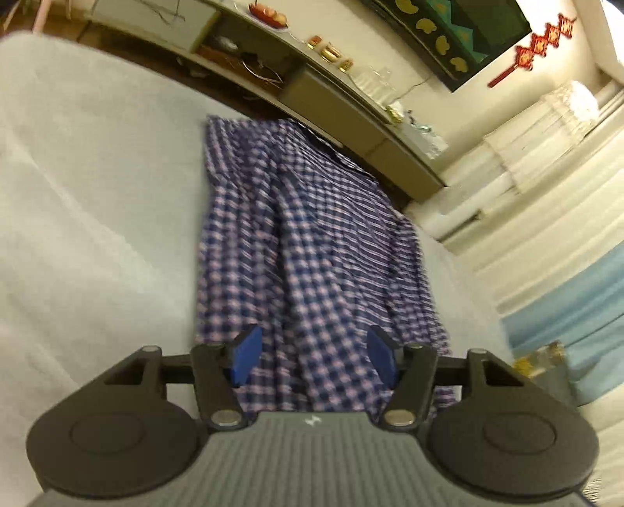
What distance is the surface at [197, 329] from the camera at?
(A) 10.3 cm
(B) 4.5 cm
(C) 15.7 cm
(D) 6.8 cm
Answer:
C
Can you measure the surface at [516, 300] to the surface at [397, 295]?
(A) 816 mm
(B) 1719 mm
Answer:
B
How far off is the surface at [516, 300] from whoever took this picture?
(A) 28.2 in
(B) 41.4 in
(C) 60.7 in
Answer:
C
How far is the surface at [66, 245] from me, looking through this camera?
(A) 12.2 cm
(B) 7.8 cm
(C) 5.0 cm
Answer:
A
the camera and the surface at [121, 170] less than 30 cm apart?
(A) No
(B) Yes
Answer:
B
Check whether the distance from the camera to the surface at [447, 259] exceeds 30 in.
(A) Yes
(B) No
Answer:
B
